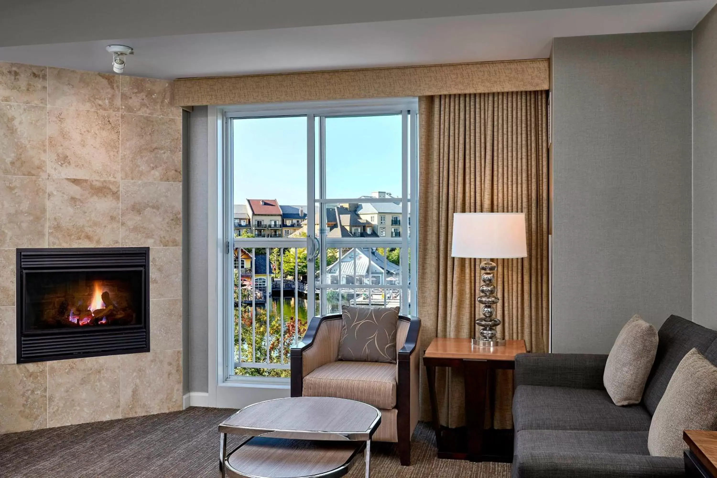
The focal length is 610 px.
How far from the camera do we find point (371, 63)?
3.84 meters

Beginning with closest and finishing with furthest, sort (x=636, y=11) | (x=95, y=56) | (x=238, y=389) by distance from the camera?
(x=636, y=11), (x=95, y=56), (x=238, y=389)

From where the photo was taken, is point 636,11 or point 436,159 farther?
point 436,159

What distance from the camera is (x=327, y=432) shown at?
8.14ft

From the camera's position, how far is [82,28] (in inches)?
135

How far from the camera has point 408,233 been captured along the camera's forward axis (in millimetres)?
4188

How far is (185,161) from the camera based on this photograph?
14.2 feet

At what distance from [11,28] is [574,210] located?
338 cm

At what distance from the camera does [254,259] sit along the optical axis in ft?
14.6

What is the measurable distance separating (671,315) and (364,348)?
1.72 meters

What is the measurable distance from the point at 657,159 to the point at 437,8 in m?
1.44

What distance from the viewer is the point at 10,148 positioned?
3.84 m

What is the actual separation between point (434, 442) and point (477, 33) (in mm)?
2341

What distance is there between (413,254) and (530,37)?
5.21 ft

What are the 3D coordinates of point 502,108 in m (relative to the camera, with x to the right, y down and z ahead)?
(0.91, -0.83, 3.87)

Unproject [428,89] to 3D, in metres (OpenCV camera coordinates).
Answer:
(0.45, -0.95, 3.89)

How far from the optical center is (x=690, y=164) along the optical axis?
3268 millimetres

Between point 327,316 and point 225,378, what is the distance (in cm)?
110

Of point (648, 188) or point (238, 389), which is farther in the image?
point (238, 389)

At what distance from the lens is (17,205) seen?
12.6 feet

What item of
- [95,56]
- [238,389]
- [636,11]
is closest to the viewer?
[636,11]

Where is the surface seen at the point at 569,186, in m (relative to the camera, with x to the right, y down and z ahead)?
(1.18, -0.29, 3.41)
